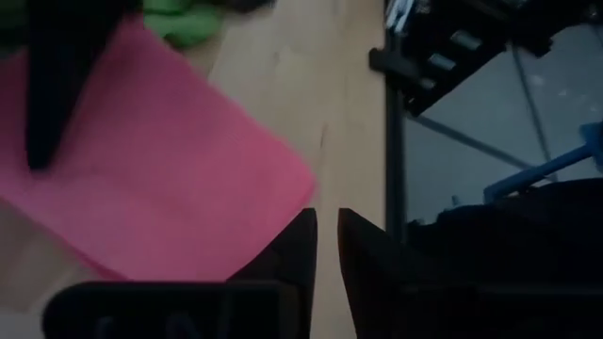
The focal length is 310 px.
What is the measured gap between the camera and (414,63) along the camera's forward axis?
312 mm

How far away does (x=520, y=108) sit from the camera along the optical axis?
2.076m

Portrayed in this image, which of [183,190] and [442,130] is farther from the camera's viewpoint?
[442,130]

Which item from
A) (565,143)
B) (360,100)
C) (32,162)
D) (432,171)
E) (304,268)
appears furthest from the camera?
(565,143)

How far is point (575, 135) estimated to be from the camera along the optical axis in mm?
2218

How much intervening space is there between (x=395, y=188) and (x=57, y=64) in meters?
0.216

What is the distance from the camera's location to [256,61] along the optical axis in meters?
0.242

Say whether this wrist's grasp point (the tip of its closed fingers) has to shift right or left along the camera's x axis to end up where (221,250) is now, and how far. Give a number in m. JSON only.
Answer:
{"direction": "left", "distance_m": 0.048}

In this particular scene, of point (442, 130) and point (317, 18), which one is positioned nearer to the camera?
point (317, 18)

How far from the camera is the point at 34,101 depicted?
0.109 meters

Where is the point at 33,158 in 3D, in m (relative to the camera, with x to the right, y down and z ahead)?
(-0.106, -0.005, 0.118)

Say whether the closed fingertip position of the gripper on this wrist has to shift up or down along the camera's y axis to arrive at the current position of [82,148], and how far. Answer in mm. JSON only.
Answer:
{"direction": "up", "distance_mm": 29}

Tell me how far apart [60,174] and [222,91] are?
0.386 ft

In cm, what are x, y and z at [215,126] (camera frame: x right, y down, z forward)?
(-4.9, -2.5, 16.8)

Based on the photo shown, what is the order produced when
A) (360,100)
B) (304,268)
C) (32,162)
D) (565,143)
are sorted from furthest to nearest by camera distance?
(565,143) → (360,100) → (32,162) → (304,268)

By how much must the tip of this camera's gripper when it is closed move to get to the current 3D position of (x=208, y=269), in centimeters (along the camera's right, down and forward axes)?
(-5.2, 2.4, 2.5)

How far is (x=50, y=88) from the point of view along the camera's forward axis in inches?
4.28

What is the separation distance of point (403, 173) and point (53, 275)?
0.233 m

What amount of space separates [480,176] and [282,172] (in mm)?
1704

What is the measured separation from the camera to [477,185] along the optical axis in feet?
5.122

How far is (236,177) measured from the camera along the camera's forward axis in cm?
16.1

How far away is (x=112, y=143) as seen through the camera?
0.449ft

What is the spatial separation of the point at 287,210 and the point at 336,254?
0.175ft

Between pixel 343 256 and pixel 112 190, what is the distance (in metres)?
0.102

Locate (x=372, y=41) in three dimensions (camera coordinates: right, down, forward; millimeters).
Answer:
(72, -136, 319)

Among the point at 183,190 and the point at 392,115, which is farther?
the point at 392,115

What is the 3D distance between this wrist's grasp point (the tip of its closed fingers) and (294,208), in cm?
6.9
